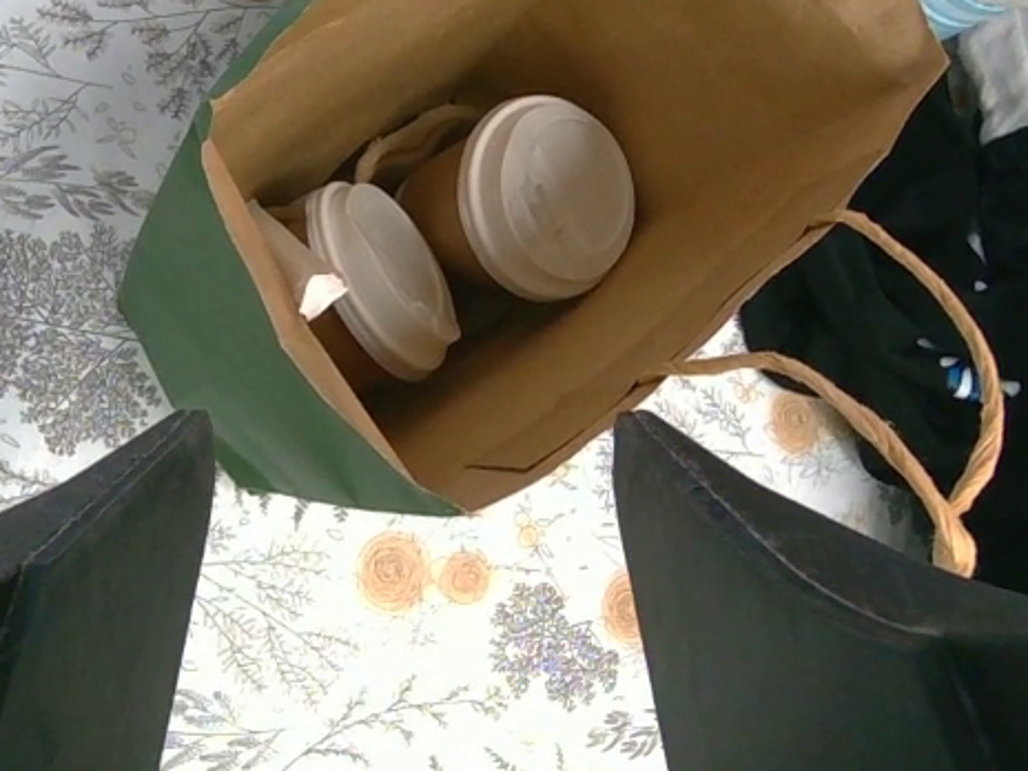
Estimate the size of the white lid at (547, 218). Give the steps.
True size ~ 8.6 cm
Endpoints: (547, 96), (547, 300)
Size in the image = 300 - 96 = 204 px
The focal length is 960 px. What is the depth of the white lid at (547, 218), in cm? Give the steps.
Distance from the camera = focal length * true size / size in the image = 960 * 8.6 / 204 = 40.5 cm
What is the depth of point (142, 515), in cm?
11.1
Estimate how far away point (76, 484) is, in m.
0.11
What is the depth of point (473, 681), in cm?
48.9
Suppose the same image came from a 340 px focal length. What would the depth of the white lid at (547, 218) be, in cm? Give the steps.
Distance from the camera = focal length * true size / size in the image = 340 * 8.6 / 204 = 14.3 cm
